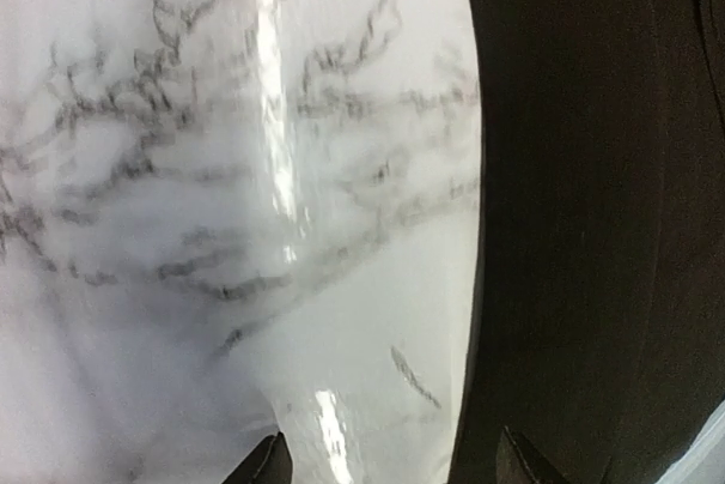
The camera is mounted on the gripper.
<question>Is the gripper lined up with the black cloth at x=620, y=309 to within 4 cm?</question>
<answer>no</answer>
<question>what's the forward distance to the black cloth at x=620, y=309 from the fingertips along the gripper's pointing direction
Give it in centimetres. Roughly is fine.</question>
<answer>5 cm</answer>
